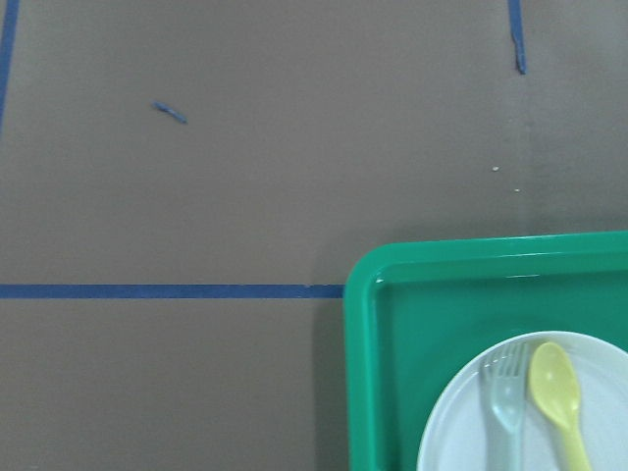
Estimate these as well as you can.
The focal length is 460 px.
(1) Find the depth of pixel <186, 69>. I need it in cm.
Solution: 35.5cm, roughly.
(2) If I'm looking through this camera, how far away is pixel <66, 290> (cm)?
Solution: Pixel <66, 290> sits about 32.3cm away.
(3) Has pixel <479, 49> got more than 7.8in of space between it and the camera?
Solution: Yes
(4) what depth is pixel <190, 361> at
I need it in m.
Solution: Estimated at 0.318m.
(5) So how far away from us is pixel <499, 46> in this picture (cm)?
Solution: Its depth is about 37.0cm.
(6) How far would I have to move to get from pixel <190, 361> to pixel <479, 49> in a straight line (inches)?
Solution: Best guess: 12.9in.
